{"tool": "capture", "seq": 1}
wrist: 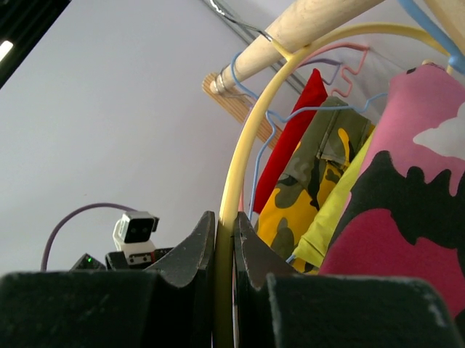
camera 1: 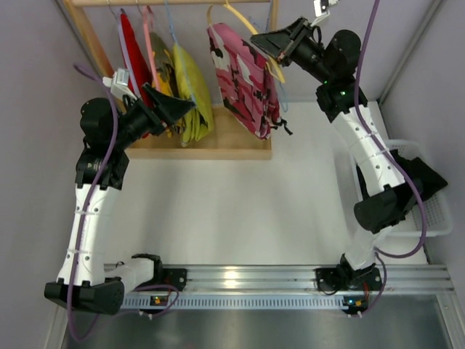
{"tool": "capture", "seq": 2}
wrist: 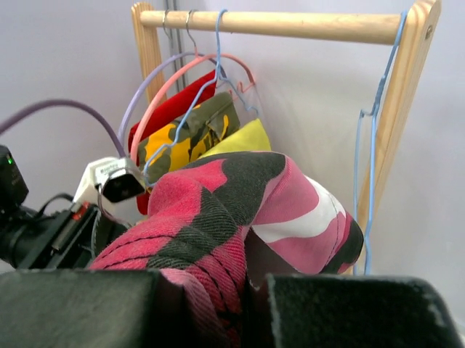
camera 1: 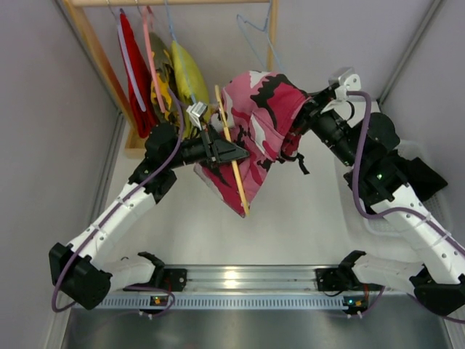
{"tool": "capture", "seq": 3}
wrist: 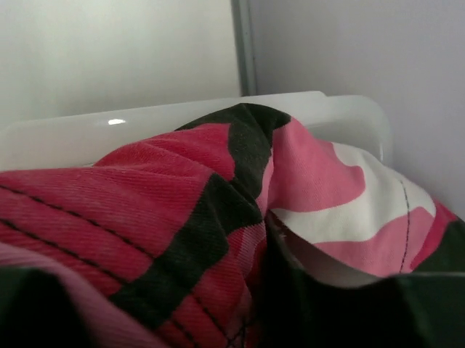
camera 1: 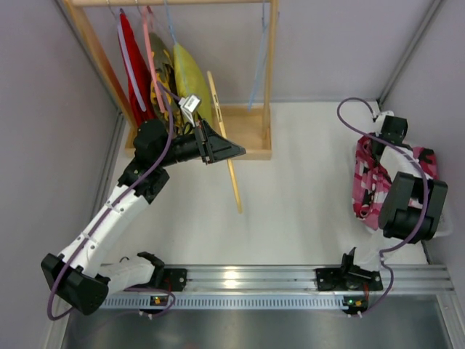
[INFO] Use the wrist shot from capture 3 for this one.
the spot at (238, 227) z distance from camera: 9 cm
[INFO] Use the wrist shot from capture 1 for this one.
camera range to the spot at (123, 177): 71 cm
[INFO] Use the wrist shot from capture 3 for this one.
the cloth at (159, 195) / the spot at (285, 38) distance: 22 cm
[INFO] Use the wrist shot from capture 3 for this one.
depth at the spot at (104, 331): 5 cm
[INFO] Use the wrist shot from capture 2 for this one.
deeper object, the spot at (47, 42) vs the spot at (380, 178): The spot at (47, 42)
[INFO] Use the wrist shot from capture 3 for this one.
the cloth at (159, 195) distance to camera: 7 cm
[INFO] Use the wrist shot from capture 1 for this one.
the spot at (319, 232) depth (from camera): 36 cm
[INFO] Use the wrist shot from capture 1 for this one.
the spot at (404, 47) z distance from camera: 45 cm
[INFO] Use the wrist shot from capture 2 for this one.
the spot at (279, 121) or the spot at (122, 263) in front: The spot at (122, 263)
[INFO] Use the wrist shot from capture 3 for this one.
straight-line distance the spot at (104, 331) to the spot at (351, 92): 21 cm
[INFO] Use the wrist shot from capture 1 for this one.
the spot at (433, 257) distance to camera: 13 cm
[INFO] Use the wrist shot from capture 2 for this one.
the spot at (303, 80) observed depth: 62 cm
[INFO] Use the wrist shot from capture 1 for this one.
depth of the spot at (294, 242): 41 cm
